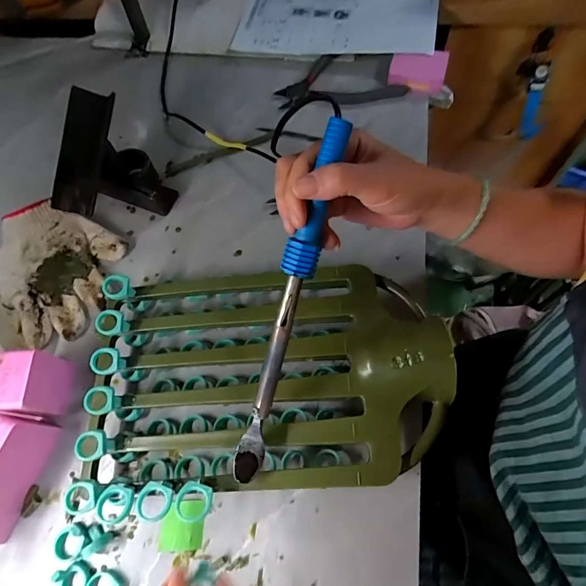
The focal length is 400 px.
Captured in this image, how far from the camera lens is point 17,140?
63.3 cm

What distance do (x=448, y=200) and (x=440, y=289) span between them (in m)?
0.920

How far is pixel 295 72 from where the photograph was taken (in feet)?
2.048

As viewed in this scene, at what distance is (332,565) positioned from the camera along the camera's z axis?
1.118 feet

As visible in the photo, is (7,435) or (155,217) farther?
(155,217)

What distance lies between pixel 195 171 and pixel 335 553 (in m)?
0.466

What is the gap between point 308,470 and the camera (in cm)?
32.8

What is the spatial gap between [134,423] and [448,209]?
14.05 inches

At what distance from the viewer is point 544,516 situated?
1.047ft

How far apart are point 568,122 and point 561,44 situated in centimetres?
16.2

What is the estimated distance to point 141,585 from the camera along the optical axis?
13.70 inches

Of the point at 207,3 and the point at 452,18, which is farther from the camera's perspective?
the point at 207,3

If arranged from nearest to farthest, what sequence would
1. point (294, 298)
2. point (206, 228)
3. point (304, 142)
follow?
1. point (294, 298)
2. point (206, 228)
3. point (304, 142)

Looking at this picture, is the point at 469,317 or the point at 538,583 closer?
the point at 538,583

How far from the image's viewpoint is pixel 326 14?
633 millimetres

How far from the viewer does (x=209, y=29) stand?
714mm

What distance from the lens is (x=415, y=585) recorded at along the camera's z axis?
32.6 centimetres

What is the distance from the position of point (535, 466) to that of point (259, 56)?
65.3 centimetres

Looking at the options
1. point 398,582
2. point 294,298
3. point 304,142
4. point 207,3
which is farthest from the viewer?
point 207,3

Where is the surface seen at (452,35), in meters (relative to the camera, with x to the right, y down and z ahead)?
(0.250, -0.405, 0.625)

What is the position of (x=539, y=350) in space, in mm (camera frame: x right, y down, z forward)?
(215, 50, 347)

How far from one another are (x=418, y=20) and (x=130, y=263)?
2.164ft

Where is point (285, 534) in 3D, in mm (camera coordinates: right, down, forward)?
(-7, 214, 352)
